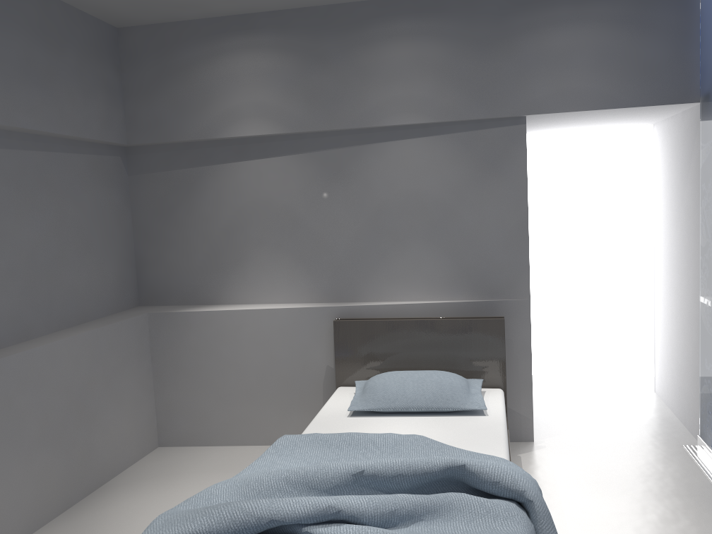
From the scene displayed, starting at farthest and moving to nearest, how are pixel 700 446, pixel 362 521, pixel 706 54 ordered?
pixel 700 446 > pixel 706 54 > pixel 362 521

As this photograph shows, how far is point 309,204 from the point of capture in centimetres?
405

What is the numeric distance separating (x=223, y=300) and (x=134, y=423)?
95 cm

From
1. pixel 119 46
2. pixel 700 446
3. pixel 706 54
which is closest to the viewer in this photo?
pixel 706 54

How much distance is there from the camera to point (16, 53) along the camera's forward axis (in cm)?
314

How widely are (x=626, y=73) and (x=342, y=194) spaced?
180cm

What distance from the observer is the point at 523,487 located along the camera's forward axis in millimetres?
2146

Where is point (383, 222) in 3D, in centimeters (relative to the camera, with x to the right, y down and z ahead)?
(17, -28, 396)

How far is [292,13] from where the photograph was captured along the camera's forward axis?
386cm

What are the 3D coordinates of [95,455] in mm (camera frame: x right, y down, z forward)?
(-1474, 1067, 3536)

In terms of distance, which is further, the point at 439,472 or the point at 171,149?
the point at 171,149

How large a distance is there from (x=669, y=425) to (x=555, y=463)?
40.2 inches

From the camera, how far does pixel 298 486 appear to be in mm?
2297

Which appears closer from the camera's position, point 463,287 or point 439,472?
point 439,472

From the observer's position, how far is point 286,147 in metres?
4.04

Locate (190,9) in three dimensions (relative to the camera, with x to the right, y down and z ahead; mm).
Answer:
(-1000, -1554, 3775)

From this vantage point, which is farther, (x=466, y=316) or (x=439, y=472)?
(x=466, y=316)

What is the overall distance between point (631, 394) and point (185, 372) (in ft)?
10.7

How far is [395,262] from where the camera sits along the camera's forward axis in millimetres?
3972

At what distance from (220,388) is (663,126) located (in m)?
3.48

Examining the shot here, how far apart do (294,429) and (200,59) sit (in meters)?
2.44

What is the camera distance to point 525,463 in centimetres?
360

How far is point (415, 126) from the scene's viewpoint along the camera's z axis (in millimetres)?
3856
